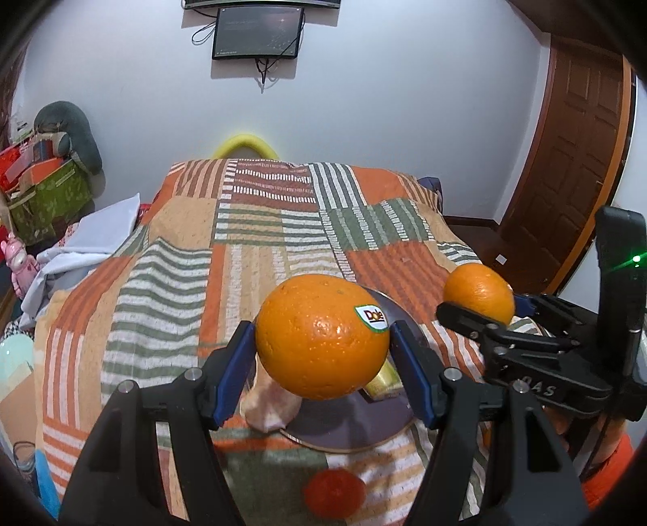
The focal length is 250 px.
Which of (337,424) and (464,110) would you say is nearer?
(337,424)

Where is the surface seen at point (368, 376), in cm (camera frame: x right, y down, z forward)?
(1.9, 5.0, 9.8)

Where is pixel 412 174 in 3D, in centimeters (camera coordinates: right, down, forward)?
(56.5, -55.6, 146.7)

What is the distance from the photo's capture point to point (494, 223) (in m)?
1.897

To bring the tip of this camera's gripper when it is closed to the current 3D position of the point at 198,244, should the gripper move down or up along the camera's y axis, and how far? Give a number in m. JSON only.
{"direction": "up", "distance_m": 0.060}

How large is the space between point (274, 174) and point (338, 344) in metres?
0.509

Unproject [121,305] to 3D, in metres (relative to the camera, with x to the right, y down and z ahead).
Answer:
(-0.236, 0.052, 0.213)

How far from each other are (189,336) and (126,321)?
0.080 m

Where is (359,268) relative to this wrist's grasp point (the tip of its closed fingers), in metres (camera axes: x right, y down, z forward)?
(0.056, -0.022, 0.261)

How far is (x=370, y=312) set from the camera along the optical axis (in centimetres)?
10.5

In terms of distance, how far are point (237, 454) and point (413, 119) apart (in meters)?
1.569

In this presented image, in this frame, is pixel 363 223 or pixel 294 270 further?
pixel 363 223

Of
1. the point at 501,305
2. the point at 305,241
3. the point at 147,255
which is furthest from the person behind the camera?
the point at 305,241

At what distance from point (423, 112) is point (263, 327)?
1538 mm

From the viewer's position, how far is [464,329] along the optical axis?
5.27 inches

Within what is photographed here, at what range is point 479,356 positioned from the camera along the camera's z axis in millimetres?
265

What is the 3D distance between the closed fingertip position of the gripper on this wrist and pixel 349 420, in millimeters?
131

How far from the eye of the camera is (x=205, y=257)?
0.337 m

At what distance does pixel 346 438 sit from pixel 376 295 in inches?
6.74

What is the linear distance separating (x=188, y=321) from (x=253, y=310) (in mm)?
81

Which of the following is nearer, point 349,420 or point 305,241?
point 349,420

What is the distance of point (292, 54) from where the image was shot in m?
0.825

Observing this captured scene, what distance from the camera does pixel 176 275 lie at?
29.5 centimetres

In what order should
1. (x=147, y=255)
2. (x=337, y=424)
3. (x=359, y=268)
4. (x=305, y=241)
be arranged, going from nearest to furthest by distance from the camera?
(x=337, y=424) < (x=147, y=255) < (x=359, y=268) < (x=305, y=241)

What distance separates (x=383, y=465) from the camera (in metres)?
0.159

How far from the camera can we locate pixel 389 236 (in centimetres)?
45.2

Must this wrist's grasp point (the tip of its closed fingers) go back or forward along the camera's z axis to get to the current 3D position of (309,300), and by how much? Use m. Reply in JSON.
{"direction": "back", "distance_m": 0.027}
